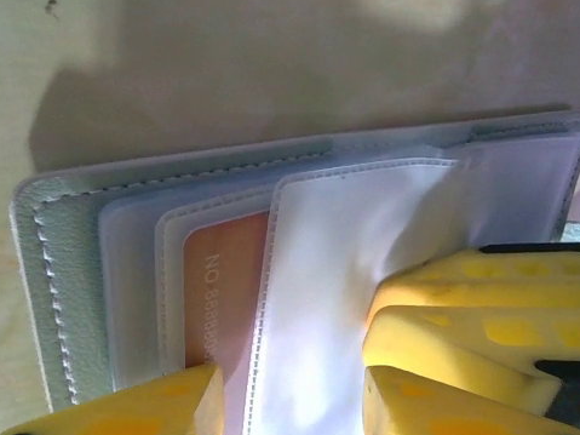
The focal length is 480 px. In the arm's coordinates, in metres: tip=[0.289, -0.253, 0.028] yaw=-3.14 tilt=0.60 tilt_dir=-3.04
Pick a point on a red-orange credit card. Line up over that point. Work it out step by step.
Red-orange credit card: at (220, 253)
Where the gripper would land: (274, 339)
Offset right in the image ≈ -0.011 m
Offset up in the image ≈ 0.026 m
Image right, in the arm's axes = (cos(yaw), sin(yaw)) = (cos(-3.14), sin(-3.14)) = (-1.000, -0.002)
Image up, in the arm's axes = (-sin(yaw), cos(yaw)) = (0.002, -1.000)
Move = offset right × image right + offset up × image up = -0.011 × (-1.000, -0.002) + 0.026 × (0.002, -1.000) = (0.011, -0.026) m
Target = tip + move = (0.289, -0.253) + (0.011, -0.026) = (0.300, -0.279) m
Length of the move = √(0.011² + (-0.026)²) = 0.028 m
Already lined up (within 0.02 m)? 0.028 ≥ 0.02, so no
